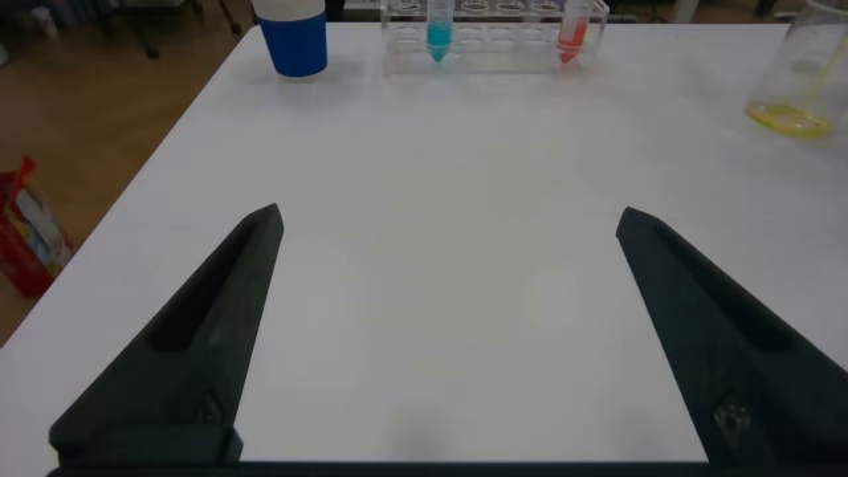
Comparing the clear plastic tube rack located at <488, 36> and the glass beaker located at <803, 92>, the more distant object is the clear plastic tube rack.
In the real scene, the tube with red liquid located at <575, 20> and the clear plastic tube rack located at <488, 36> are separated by 9.3 cm, point to point.
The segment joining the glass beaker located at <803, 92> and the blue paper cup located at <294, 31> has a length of 48.0 cm.
